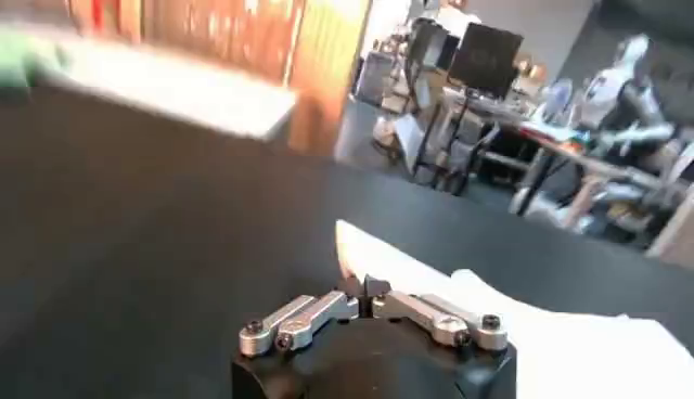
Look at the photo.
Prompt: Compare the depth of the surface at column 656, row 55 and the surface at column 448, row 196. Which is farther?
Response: The surface at column 656, row 55.

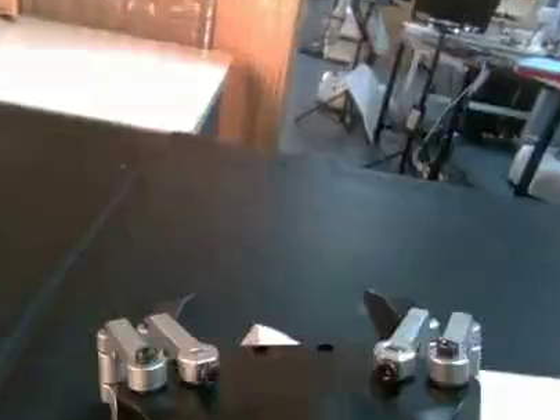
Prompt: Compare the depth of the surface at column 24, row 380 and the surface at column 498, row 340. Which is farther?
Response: The surface at column 498, row 340.

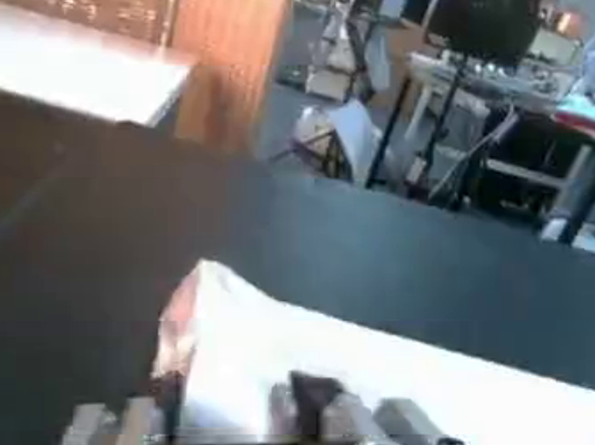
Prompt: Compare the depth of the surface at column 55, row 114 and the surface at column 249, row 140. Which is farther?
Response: The surface at column 249, row 140.

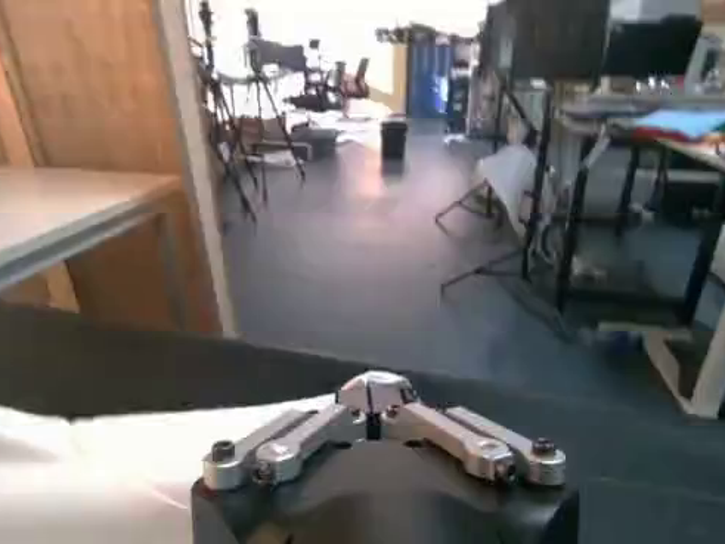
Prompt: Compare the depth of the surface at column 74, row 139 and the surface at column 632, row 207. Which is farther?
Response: The surface at column 632, row 207.

